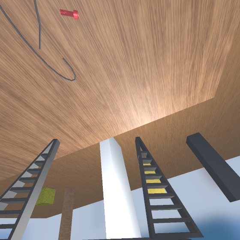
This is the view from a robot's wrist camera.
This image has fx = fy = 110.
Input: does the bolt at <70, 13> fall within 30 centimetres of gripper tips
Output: yes
